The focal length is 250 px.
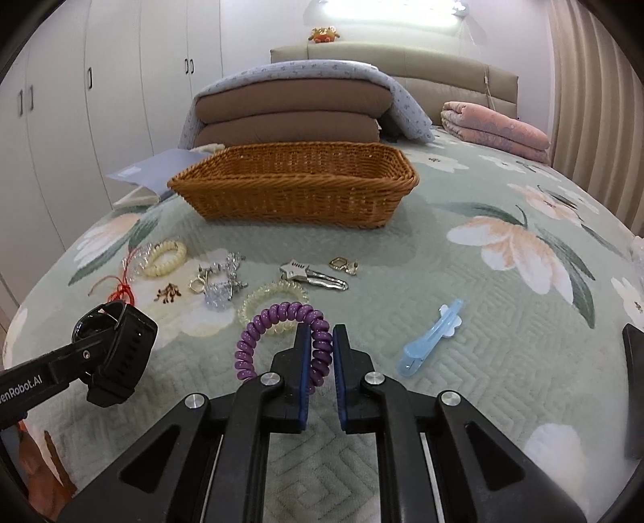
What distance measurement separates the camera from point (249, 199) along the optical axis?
0.816 ft

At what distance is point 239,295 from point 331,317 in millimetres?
77

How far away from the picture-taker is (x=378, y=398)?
0.232ft

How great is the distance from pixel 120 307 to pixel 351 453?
15.0 centimetres

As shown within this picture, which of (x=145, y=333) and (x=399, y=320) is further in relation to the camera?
(x=399, y=320)

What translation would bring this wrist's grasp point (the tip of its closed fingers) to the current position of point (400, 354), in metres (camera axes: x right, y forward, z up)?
(0.048, 0.012, -0.017)

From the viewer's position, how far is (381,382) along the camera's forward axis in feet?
0.25

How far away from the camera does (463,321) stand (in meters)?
0.16

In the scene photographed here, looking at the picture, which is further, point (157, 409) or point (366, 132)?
point (366, 132)

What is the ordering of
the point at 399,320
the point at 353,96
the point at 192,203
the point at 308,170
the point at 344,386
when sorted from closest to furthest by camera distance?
the point at 344,386
the point at 399,320
the point at 192,203
the point at 308,170
the point at 353,96

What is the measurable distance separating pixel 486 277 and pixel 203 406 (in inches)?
9.11

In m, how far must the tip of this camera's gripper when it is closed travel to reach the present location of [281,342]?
0.04

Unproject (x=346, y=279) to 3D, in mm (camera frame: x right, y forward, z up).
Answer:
(20, 198, -9)

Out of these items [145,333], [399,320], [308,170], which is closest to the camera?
[145,333]

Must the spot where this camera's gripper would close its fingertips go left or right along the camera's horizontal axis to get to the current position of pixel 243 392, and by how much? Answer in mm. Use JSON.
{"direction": "left", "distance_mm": 26}

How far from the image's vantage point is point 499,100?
3.722 feet

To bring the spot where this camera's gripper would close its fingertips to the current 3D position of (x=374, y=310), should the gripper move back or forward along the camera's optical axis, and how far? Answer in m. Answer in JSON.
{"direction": "forward", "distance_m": 0.041}

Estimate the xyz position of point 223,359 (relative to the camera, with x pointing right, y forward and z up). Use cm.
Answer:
(-6.2, 14.3, -5.9)

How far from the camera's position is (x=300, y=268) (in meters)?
0.20

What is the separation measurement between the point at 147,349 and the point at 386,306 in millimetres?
158

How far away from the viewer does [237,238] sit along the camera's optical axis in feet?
0.83

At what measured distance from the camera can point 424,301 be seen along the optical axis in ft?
0.57

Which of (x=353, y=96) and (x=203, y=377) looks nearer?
(x=203, y=377)

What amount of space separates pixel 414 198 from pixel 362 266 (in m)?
0.18

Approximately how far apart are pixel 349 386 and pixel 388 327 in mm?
90

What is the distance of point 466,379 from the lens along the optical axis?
4.78 inches

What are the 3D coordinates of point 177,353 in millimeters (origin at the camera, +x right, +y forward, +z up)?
(-100, 144, -59)
